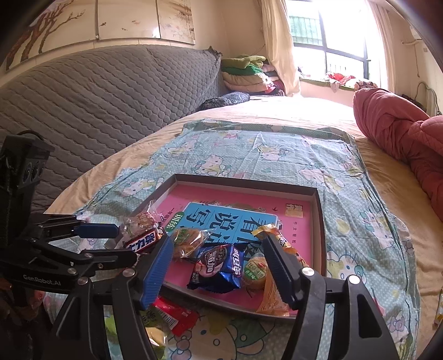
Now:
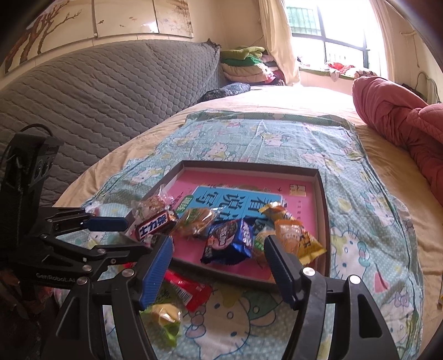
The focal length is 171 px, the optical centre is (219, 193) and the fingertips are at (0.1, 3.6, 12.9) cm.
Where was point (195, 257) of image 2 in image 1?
[183, 281]
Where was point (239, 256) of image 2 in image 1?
[228, 285]
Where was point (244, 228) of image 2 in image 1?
[234, 254]
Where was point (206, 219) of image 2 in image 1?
[194, 242]
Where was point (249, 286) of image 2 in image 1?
[237, 314]
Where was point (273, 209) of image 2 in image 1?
[267, 232]
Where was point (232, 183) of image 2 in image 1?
[226, 201]
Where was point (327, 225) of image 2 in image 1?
[323, 251]
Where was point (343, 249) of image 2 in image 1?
[339, 276]
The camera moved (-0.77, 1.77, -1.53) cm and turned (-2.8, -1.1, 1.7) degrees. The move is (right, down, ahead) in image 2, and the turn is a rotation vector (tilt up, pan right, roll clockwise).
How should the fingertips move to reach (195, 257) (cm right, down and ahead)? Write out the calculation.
In image 1: (183, 281)
Lens distortion: too large to triangulate
Estimated depth: about 22.0 cm
Right of the camera: about -3.2 cm
Down from the camera: about 8.7 cm
Offset = (right, down, depth) - fingertips = (-3.2, 8.7, 22.0) - (0.1, 3.6, 12.9) = (-3.3, 5.1, 9.1) cm
Would closing now pinch that exact spot? no
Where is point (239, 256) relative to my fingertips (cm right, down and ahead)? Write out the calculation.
In image 1: (228, 285)
Lens distortion: too large to triangulate
Estimated depth: about 17.3 cm
Right of the camera: about 2.2 cm
Down from the camera: about 6.7 cm
Offset = (right, down, depth) - fingertips = (2.2, 6.7, 17.3) - (0.1, 3.6, 12.9) = (2.1, 3.1, 4.4) cm
Would closing now pinch that exact spot? no
